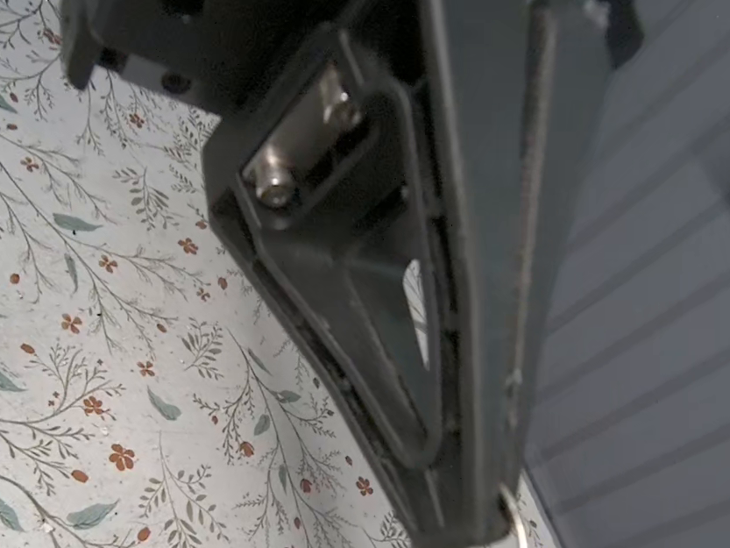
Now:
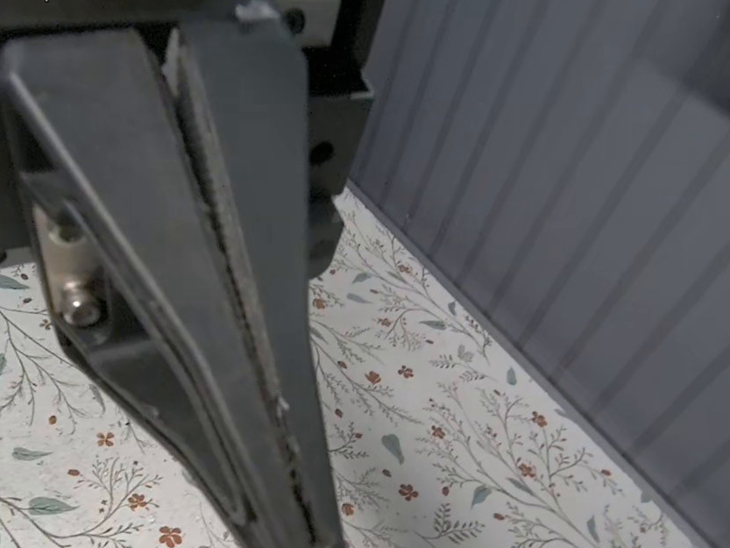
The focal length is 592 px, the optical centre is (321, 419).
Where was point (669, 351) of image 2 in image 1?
[623, 433]
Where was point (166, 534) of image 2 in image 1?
[117, 453]
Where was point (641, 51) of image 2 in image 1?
[701, 149]
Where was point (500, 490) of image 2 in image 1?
hidden
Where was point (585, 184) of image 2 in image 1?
[603, 250]
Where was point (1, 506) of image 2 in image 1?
out of view
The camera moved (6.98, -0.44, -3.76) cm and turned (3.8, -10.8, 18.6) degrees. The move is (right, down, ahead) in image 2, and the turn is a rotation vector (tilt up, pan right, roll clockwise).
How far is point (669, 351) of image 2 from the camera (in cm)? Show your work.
Same point in image 1: (623, 433)
Lens distortion: small
Without the rotation = (623, 433) rotated by (-3.8, 10.8, -18.6) degrees = (771, 347)
Shift in x = 771 − 669 = 102 px
Pixels from centre = 771 − 321 = 450 px
Depth = (focal length × move right − pixels from centre × move ahead) ÷ shift = (592 × 6.98 − 450 × (-3.76)) ÷ 102 = (4132.16 − (-1692)) ÷ 102 = 5824.16 ÷ 102 = 57.1 cm
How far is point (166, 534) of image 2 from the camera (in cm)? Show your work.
Same point in image 1: (117, 453)
Lens distortion: small
Without the rotation = (117, 453) rotated by (-3.8, 10.8, -18.6) degrees = (259, 534)
Shift in x = 259 − 166 = 93 px
Pixels from centre = 259 − 321 = -62 px
Depth = (focal length × move right − pixels from centre × move ahead) ÷ shift = (592 × 6.98 − (-62) × (-3.76)) ÷ 93 = (4132.16 − 233.12) ÷ 93 = 3899.04 ÷ 93 = 41.9 cm
